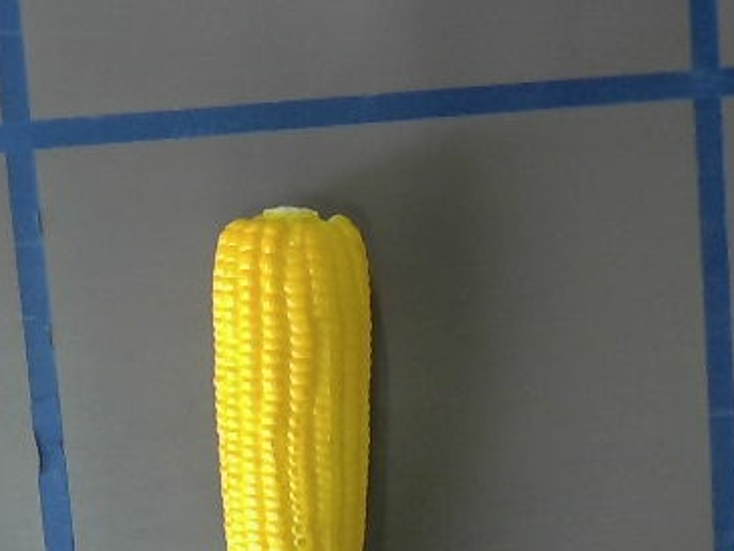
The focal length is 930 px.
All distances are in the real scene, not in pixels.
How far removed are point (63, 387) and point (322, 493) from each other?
0.342 ft

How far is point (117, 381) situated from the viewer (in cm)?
32.5

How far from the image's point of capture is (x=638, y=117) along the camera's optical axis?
33.9 centimetres

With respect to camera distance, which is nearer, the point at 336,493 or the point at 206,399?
the point at 336,493

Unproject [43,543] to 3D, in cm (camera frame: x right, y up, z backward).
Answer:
(-11.7, -9.7, -32.3)

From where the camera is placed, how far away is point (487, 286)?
33.6 centimetres

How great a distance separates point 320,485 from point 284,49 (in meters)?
0.150

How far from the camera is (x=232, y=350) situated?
0.957 ft

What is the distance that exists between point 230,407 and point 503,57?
154mm

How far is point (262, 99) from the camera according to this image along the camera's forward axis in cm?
32.7

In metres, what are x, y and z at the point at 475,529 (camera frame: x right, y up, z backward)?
(0.040, -0.093, -0.338)

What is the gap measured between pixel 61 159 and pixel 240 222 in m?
0.073

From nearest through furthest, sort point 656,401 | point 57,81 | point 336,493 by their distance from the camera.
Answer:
1. point 336,493
2. point 57,81
3. point 656,401

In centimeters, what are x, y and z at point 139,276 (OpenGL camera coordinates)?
(-8.0, 0.0, -32.5)

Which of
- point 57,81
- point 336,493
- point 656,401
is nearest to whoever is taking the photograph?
point 336,493

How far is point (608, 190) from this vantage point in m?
0.338

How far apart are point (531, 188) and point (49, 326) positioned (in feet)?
0.582

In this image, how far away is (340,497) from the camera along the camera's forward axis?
0.293 metres

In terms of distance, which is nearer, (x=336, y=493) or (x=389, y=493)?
(x=336, y=493)

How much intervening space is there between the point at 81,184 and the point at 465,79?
138 millimetres

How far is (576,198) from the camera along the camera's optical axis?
33.7 centimetres

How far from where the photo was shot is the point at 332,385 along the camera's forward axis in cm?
29.0

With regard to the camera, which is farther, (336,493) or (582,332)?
(582,332)
